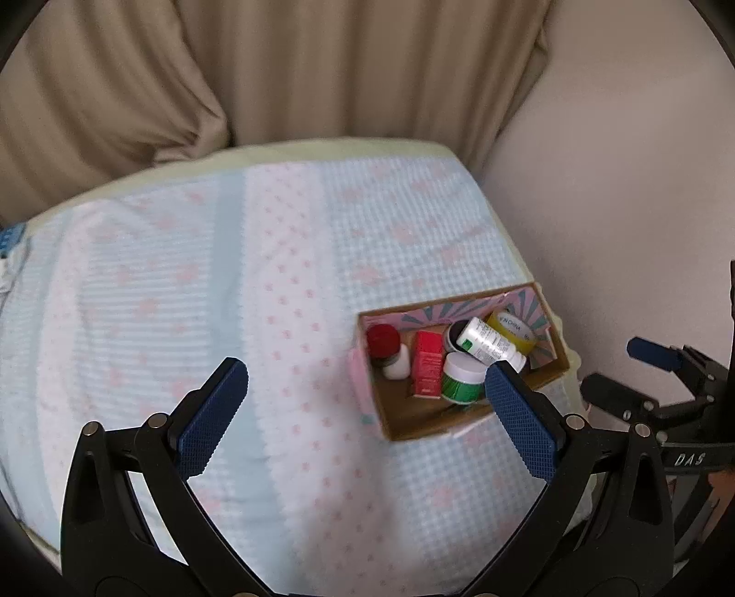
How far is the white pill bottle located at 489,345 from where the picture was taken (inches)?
Roughly 14.2 inches
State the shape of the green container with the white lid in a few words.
A short, wide cylinder
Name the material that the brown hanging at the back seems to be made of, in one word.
Fabric
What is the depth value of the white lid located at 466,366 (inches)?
Roughly 14.5 inches
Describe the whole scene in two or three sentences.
A black two-fingered gripper with blue textured pads reaches over a surface covered by a pastel patterned cloth. Toward the right sits an open box holding several small bottles and containers, along with a red carton. Brown fabric hangs in folds at the back, and a plain pale surface is on the right.
